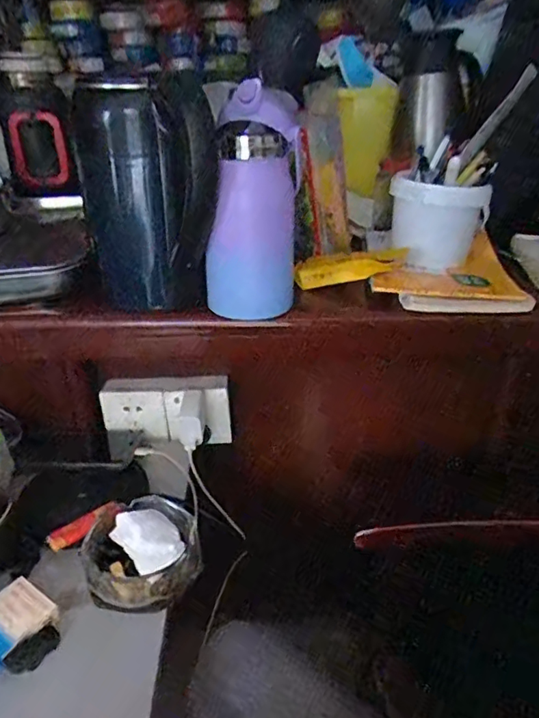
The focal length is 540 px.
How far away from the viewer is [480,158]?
0.668m

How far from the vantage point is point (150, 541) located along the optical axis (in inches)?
20.43

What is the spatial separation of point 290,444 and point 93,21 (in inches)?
96.39

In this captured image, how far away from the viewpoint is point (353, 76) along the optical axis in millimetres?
936

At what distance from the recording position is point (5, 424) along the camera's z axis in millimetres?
699

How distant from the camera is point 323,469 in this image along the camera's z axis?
0.781 meters

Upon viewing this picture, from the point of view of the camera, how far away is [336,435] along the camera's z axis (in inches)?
29.43

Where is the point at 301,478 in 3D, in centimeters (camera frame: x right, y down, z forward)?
(4.8, 17.7, 79.2)

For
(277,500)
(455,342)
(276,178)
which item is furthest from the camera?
(277,500)

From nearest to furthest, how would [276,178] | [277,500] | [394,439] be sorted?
[276,178], [394,439], [277,500]

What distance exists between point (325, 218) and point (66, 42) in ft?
7.819

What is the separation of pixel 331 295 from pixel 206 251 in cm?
16.1

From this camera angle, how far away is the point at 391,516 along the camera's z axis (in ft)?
2.549

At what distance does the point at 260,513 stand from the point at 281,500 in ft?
0.118

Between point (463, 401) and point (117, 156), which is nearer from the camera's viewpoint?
point (117, 156)

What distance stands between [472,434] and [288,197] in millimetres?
387

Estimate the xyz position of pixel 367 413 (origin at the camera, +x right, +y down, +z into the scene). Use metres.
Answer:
(0.130, 0.072, 0.707)

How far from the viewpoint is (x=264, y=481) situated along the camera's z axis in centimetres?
79.7

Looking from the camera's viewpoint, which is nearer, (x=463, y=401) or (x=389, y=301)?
(x=389, y=301)

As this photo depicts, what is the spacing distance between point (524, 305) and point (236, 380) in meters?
0.372

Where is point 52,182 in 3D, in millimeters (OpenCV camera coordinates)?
(-380, -310, 937)

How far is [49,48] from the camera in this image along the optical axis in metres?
2.442

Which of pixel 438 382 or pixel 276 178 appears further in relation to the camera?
pixel 438 382
